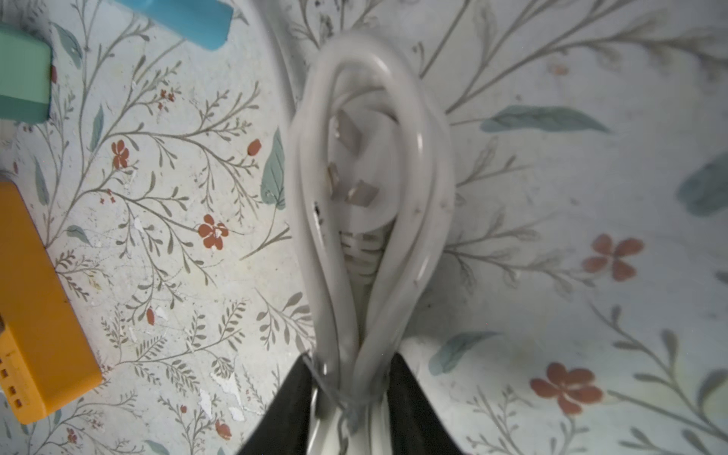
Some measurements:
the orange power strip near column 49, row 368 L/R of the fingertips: left
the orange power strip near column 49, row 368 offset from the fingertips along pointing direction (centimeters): 4.9
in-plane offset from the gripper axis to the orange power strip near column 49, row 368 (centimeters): left: 20.6, then down: 7.2
